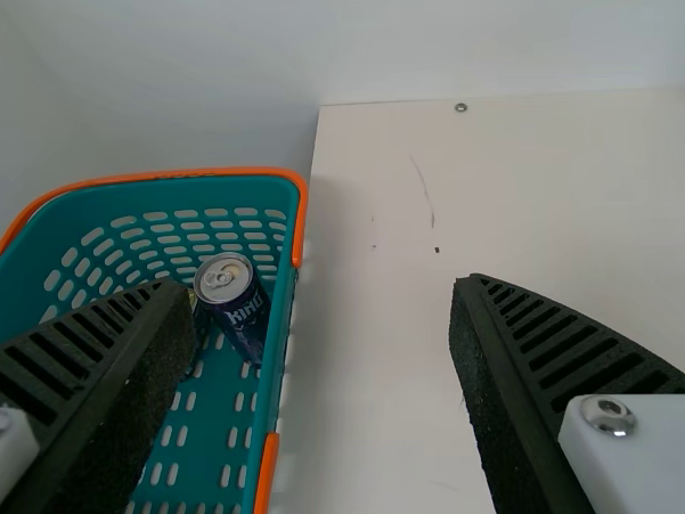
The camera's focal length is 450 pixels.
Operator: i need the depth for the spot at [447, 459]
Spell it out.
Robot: Three hundred nine millimetres
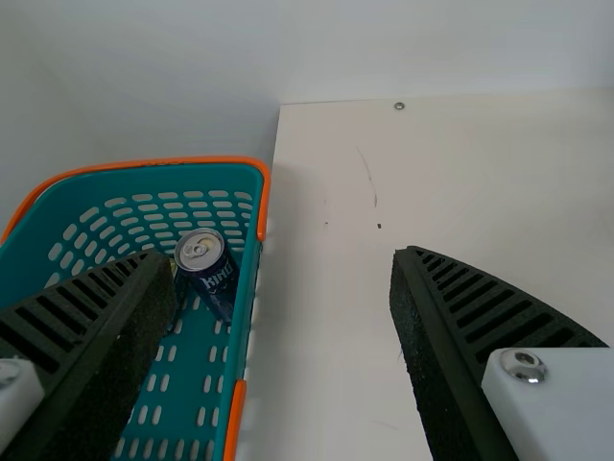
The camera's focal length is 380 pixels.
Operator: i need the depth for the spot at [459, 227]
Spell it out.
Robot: Three hundred ninety-eight millimetres
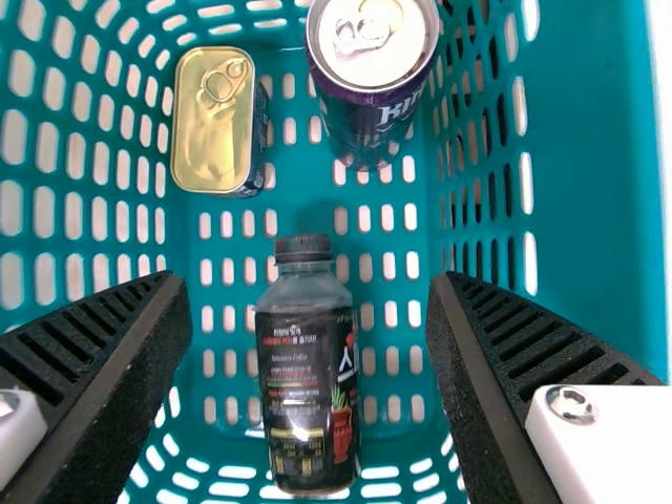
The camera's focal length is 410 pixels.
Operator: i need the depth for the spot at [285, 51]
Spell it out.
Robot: Three hundred thirty millimetres
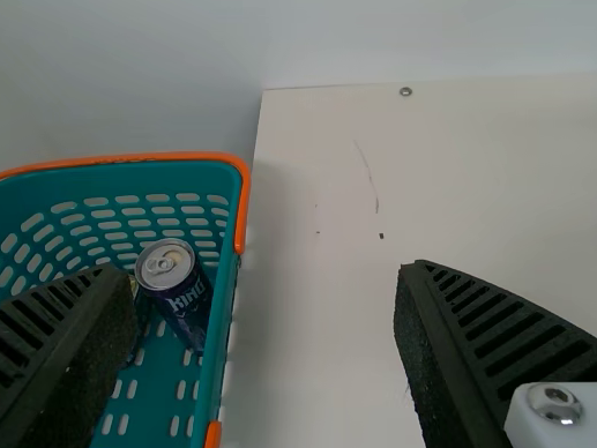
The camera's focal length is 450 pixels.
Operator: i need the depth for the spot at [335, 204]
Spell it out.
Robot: Four hundred thirty-seven millimetres
